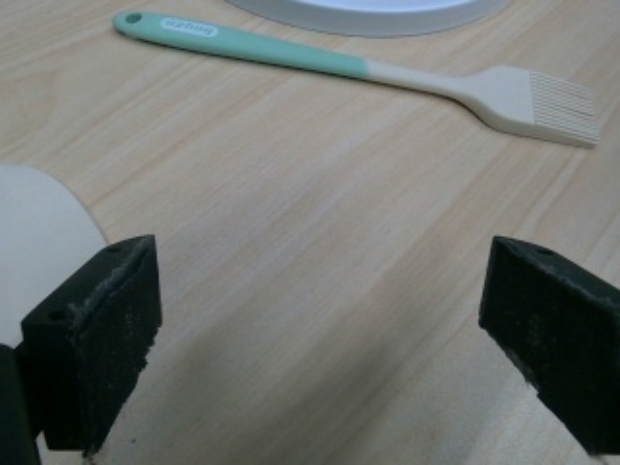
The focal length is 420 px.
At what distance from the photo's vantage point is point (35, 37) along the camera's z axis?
0.554 ft

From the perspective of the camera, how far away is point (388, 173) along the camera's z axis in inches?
6.24

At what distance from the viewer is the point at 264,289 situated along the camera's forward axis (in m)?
0.13

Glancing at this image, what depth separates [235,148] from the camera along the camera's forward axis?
155 mm

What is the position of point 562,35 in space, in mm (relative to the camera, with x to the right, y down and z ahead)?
(122, -95, 209)

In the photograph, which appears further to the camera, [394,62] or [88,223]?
[394,62]

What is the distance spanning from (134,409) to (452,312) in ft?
0.33

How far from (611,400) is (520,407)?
0.223 feet

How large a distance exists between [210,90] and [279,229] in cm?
6.8

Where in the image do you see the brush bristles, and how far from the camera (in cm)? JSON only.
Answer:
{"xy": [553, 107], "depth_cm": 17.5}

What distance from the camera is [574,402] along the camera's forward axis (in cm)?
7.2

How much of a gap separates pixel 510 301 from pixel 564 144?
0.12 metres

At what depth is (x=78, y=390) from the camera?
0.209ft

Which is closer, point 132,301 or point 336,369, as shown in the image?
point 132,301

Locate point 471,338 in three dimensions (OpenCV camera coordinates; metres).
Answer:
(0.050, 0.033, 0.134)

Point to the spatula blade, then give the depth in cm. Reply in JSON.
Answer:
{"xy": [20, 243], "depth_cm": 12.7}

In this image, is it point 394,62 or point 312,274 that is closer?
point 312,274

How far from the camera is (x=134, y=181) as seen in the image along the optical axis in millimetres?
144

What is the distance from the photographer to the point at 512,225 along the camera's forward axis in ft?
0.51
